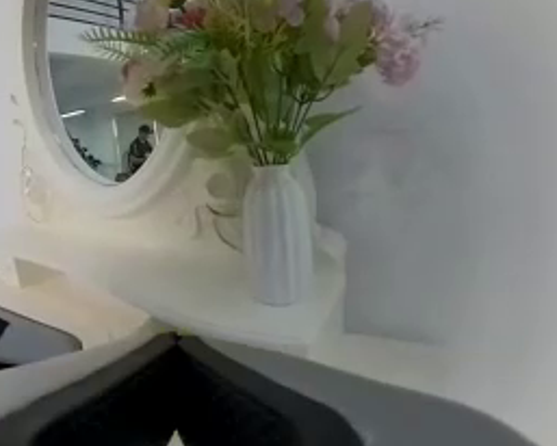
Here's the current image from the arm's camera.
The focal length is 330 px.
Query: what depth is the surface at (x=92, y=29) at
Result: In this image, the depth of the surface at (x=92, y=29) is roughly 45.0 cm.
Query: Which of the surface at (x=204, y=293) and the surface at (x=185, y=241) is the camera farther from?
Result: Between the surface at (x=204, y=293) and the surface at (x=185, y=241), the object deeper in the scene is the surface at (x=185, y=241).
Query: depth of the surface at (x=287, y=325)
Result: The surface at (x=287, y=325) is at a depth of 28.4 cm.
